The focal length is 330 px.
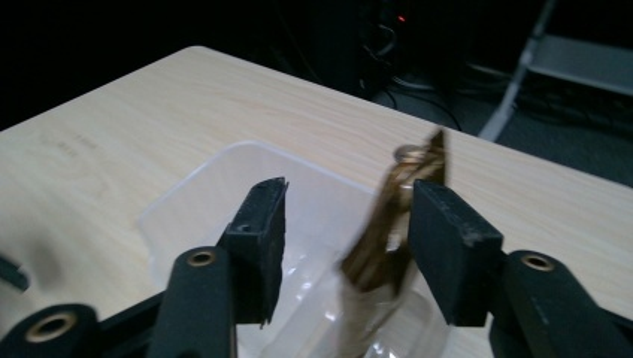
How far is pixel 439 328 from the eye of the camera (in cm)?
26.4

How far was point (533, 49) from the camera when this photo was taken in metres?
1.361

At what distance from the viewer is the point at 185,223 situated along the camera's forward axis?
11.63 inches

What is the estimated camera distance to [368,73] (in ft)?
5.673

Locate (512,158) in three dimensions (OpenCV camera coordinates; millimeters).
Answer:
(245, -25, 402)

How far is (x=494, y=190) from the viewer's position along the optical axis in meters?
0.368

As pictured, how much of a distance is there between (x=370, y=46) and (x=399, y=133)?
1403 mm

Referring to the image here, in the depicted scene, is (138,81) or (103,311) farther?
(138,81)

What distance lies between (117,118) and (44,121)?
12.1 cm

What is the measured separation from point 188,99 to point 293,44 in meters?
1.023

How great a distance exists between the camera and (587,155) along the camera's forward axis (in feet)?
4.674

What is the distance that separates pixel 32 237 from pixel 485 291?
45.7cm

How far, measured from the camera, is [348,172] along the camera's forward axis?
0.403 m

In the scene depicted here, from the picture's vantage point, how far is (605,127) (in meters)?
1.541

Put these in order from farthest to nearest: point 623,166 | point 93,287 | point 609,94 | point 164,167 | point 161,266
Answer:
point 609,94, point 623,166, point 164,167, point 93,287, point 161,266

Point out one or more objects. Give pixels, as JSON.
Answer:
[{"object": "sheet", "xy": [387, 224]}]

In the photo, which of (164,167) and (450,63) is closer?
(164,167)

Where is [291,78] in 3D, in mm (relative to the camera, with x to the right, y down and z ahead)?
(-42, -177, 571)
